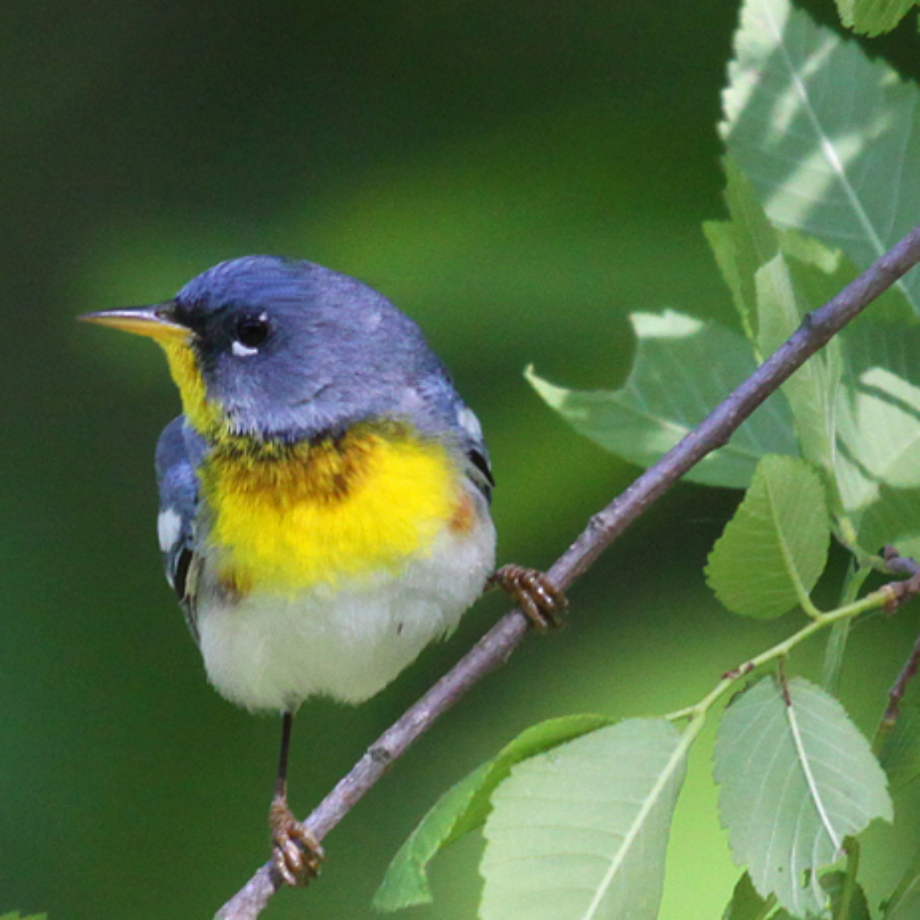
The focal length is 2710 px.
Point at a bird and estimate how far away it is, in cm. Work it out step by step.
Position in the image: (316, 495)
Edge pixels: (275, 257), (310, 879)
Size in pixels = √((310 - 275)² + (879 - 257)²) = 623 px
Physical size ≈ 8.3 cm
Depth = focal length × physical size / size in pixels = 2710 × 8.3 / 623 = 36.1 cm
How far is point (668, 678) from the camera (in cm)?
46.0
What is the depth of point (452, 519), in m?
0.36
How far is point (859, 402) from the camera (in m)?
0.30
